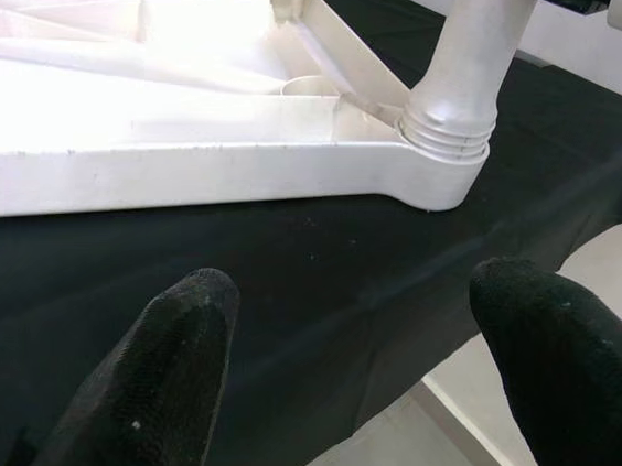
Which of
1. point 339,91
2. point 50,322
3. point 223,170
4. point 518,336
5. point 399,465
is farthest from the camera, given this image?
point 399,465

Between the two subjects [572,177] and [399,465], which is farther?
[399,465]

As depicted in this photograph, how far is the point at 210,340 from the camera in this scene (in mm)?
82

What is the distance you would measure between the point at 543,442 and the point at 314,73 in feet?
1.202

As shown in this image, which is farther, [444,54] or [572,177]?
[572,177]

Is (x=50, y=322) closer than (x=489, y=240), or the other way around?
(x=50, y=322)

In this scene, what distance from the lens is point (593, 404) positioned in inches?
2.50

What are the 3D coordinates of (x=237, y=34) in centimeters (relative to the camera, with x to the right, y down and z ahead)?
(-7.3, -19.8, 45.3)

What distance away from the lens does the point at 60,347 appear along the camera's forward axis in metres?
0.211

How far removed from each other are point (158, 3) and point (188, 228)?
0.253 metres

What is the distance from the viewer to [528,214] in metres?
0.355

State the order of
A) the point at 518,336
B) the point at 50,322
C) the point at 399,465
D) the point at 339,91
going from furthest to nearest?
the point at 399,465
the point at 339,91
the point at 50,322
the point at 518,336

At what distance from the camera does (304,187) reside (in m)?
0.301

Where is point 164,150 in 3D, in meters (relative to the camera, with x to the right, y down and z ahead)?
(-0.082, -0.046, 0.257)

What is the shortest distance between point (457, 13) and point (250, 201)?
0.167 meters

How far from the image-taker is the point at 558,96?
21.74 inches

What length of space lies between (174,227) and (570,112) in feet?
1.559

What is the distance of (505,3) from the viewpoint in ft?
0.785

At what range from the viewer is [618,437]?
0.196ft

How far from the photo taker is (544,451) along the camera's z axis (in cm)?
7.3

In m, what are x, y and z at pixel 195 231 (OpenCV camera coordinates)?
(-0.069, -0.001, 0.275)

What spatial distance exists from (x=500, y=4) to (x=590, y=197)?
265 mm

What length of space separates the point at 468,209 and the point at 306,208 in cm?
12.5
